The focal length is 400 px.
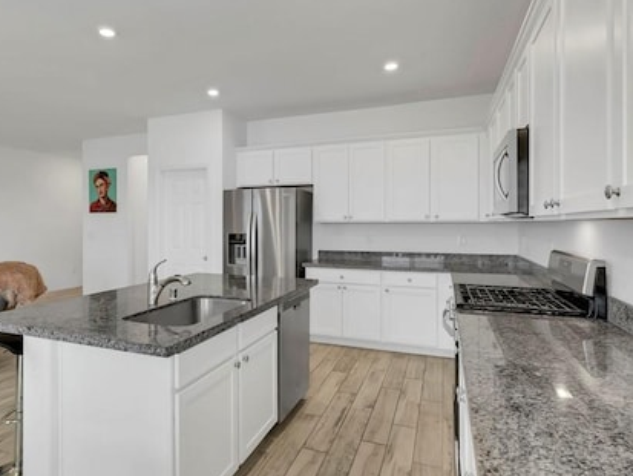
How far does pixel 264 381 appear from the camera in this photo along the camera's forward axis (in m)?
2.33

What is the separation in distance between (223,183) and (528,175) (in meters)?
3.32

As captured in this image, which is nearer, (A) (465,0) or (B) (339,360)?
(A) (465,0)

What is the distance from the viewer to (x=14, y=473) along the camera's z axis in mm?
1949

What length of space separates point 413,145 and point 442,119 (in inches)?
23.4

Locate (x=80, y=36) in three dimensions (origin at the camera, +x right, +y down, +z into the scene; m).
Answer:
(-1.73, -1.48, 2.66)

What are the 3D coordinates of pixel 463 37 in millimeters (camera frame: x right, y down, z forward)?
(1057, -1488, 3103)

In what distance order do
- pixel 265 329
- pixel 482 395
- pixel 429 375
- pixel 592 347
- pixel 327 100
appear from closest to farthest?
pixel 482 395
pixel 592 347
pixel 265 329
pixel 429 375
pixel 327 100

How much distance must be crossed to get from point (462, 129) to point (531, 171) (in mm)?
2260

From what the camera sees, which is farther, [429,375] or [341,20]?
[429,375]

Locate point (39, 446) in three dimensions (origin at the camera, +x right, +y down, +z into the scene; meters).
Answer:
(-1.20, 0.90, 1.62)

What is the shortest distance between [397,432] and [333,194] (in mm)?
2601

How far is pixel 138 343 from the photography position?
1.40m

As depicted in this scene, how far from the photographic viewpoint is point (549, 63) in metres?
1.77

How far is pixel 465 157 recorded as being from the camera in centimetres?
427

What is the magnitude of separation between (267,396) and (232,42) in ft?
8.23

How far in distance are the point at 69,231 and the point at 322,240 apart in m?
5.77

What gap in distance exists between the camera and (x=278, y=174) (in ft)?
15.7

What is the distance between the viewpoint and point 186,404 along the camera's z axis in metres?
1.57

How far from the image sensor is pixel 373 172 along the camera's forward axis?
14.8 feet

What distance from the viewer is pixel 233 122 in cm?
493

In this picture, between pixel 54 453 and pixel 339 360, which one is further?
pixel 339 360

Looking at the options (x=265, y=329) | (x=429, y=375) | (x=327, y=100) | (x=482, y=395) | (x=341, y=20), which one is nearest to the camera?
(x=482, y=395)
